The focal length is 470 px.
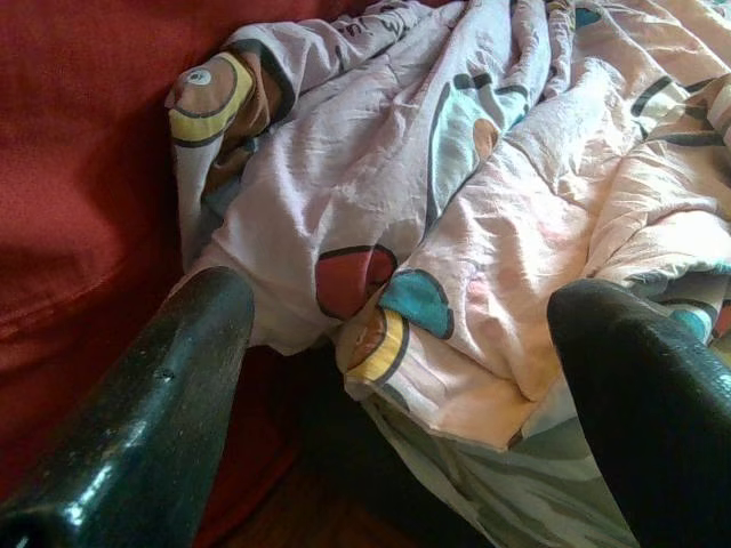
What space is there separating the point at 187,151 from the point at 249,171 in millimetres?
42

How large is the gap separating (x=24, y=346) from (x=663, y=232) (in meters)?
0.369

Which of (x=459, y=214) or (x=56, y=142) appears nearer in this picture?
(x=56, y=142)

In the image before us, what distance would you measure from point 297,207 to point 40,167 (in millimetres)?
122

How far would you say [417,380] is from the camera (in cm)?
25.5

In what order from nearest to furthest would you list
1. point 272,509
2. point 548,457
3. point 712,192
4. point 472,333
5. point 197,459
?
point 197,459 → point 472,333 → point 548,457 → point 712,192 → point 272,509

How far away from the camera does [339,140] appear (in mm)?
289

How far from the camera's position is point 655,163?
0.355 meters

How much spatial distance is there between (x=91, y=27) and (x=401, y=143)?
0.555 ft

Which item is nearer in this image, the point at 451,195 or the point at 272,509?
the point at 451,195

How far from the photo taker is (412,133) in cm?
29.1

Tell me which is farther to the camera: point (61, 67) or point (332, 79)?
point (332, 79)

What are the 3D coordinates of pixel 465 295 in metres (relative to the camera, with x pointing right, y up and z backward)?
(0.059, -0.013, -0.274)

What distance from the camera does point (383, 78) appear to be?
1.036ft

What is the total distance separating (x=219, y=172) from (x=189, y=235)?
1.79 inches

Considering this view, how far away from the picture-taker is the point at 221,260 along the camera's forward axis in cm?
26.0

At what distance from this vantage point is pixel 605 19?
1.824 feet

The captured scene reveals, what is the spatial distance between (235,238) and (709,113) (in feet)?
1.298

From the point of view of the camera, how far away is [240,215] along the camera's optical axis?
262mm

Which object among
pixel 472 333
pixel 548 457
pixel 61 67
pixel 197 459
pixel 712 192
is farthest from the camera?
pixel 712 192

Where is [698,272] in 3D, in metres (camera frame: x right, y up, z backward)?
(0.197, 0.001, -0.270)

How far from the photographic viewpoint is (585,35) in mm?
550

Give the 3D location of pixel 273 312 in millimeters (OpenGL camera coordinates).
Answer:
(-56, -23, -280)
